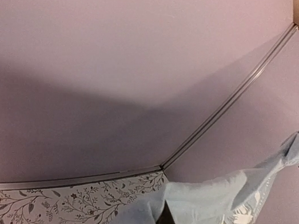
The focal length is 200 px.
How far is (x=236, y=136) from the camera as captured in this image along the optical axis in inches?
30.73

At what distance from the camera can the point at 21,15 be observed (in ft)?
0.65

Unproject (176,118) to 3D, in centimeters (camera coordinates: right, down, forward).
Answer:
(9.3, 2.5, 66.7)

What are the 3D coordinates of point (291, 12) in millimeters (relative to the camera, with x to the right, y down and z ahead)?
(555, -386, 549)

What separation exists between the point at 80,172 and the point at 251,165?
66.4 centimetres

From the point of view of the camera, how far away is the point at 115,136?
544 mm

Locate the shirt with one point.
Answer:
[211, 202]

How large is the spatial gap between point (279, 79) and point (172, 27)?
0.59 meters

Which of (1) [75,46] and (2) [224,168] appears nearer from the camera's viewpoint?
(1) [75,46]

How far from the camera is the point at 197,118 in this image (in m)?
0.77

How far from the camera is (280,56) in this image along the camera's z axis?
681 millimetres

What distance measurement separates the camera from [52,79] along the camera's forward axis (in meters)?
0.30

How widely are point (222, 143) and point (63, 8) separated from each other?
795 mm

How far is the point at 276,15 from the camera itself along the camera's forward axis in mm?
513

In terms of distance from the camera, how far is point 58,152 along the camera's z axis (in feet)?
1.50

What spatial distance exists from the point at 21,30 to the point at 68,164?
41.4 centimetres

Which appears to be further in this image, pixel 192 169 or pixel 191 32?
pixel 192 169

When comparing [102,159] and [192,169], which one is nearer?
[102,159]
